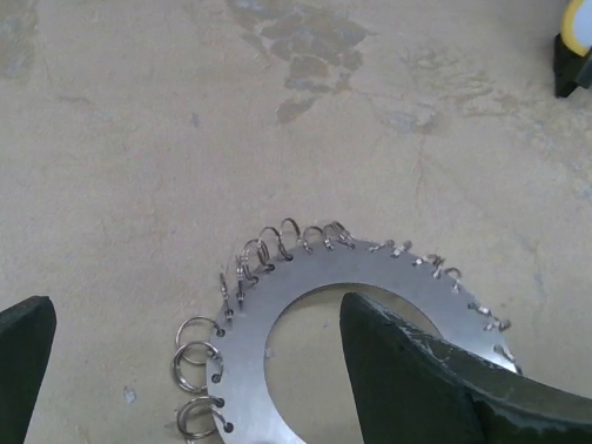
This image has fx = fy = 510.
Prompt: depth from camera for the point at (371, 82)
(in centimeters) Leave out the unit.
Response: 35.6

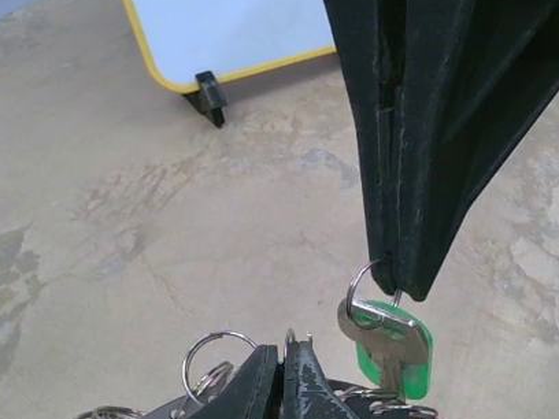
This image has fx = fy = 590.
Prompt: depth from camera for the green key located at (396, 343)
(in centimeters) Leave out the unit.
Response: 14.2

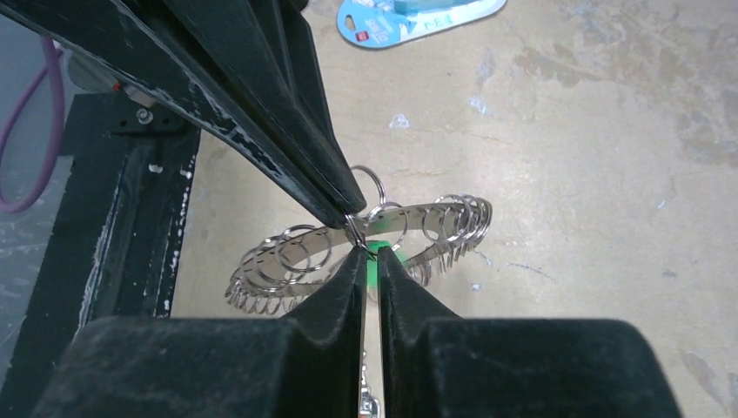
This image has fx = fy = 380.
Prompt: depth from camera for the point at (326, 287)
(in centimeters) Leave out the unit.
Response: 10.0

